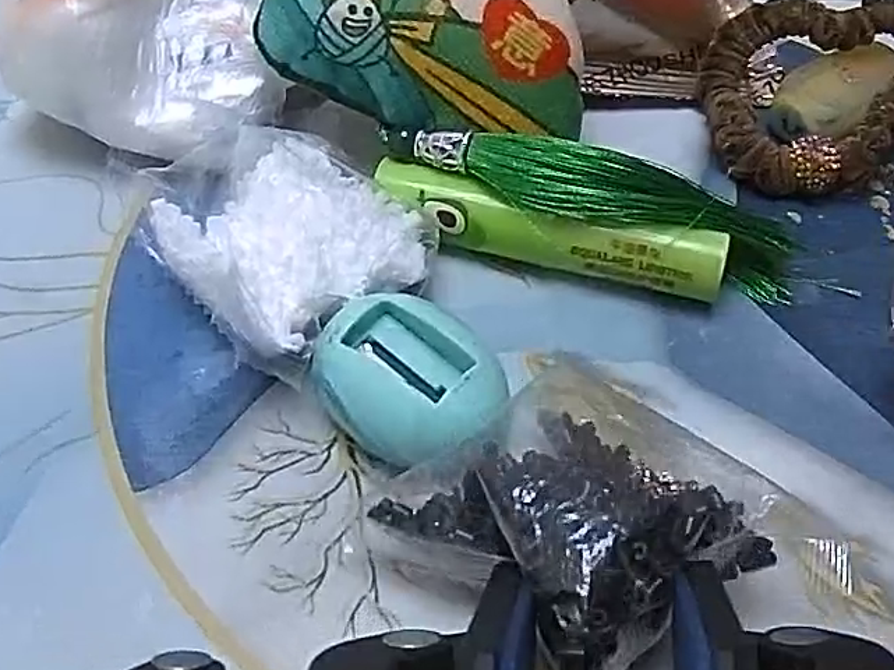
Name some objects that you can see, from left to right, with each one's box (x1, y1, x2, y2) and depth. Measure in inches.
teal plastic device: [308, 293, 509, 468], 7.3 in
green tube: [375, 159, 729, 303], 8.9 in
green tassel: [385, 131, 798, 303], 8.9 in

